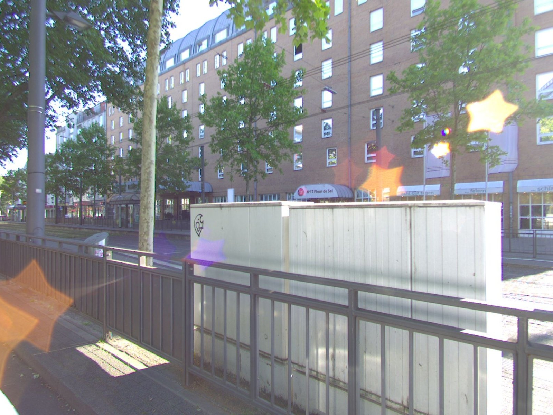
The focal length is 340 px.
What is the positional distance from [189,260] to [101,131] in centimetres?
3332

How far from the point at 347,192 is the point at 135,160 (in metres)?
18.1

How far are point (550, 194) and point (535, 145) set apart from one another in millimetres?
3175

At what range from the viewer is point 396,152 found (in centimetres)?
2891

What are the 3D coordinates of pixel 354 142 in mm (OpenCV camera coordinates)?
(6906, -5602, 31294)

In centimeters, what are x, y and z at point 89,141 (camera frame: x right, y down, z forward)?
(-2097, -721, 3716)

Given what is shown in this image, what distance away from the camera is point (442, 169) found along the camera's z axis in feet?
73.4

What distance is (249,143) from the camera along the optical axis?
837 inches

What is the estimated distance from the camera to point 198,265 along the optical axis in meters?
10.8

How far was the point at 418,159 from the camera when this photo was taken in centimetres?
2786

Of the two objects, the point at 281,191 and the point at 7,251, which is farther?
the point at 281,191

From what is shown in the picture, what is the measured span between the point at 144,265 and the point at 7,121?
1620 centimetres

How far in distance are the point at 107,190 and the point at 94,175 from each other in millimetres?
2398

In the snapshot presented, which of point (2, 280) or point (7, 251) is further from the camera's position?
point (2, 280)

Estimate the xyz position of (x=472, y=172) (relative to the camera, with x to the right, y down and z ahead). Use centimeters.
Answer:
(1386, -240, 2555)

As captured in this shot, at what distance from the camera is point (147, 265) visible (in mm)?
9346

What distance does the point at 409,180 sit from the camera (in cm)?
2823

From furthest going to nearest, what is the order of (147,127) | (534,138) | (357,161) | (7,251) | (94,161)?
(94,161)
(357,161)
(534,138)
(7,251)
(147,127)

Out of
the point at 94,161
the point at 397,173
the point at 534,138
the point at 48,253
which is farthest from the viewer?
the point at 94,161

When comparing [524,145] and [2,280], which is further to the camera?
[524,145]

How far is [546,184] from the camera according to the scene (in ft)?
75.0

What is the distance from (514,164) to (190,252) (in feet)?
59.5

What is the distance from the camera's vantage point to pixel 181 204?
1901 inches
